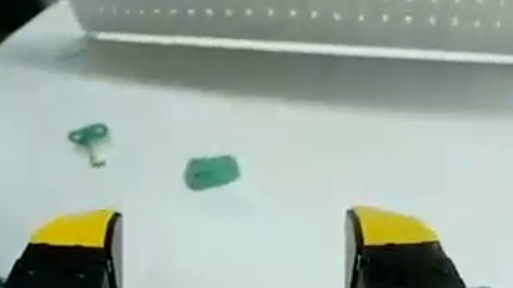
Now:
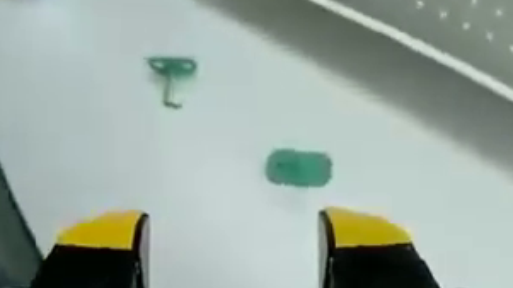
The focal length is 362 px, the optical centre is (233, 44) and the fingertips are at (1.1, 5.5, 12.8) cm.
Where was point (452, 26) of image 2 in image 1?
[326, 20]
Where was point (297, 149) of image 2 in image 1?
[207, 157]
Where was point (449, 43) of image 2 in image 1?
[329, 35]
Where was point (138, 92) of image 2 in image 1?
[69, 164]
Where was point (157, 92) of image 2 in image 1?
[84, 159]
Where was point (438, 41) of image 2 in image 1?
[319, 37]
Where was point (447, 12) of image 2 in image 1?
[317, 11]
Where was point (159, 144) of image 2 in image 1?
[98, 196]
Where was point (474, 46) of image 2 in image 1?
[351, 29]
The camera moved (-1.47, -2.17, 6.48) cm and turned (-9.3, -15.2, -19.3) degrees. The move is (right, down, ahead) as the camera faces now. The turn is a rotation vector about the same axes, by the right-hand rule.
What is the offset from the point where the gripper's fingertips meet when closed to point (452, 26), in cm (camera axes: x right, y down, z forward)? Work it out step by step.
Match in image 1: (326, 20)
Lens distortion: too large to triangulate
Estimated depth ~ 29.3 cm
Right of the camera ~ 20.4 cm
Down from the camera ~ -1.7 cm
Offset = (right, down, depth) - fingertips = (20.4, -1.7, 29.3) - (1.1, 5.5, 12.8) = (19.3, -7.2, 16.5) cm
Is that point where the fingertips would close? no
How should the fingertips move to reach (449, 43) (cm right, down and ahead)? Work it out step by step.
Match in image 1: (329, 35)
Lens distortion: too large to triangulate
Estimated depth ~ 30.3 cm
Right of the camera ~ 20.7 cm
Down from the camera ~ -0.1 cm
Offset = (right, down, depth) - fingertips = (20.7, -0.1, 30.3) - (1.1, 5.5, 12.8) = (19.6, -5.6, 17.5) cm
Is that point where the fingertips would close? no
